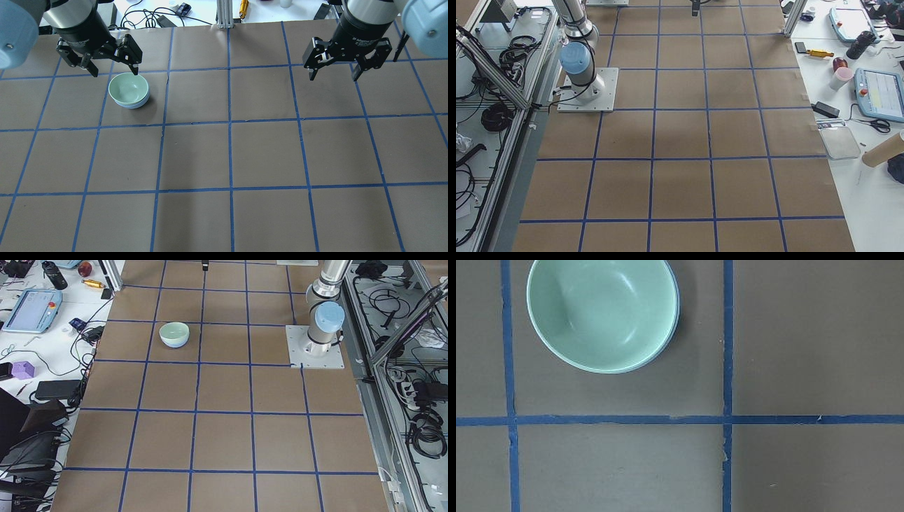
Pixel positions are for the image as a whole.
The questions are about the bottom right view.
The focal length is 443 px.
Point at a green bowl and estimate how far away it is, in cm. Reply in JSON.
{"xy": [601, 294], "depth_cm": 46.4}
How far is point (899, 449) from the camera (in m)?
0.49
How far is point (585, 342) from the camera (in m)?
0.46
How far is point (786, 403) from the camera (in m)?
0.49
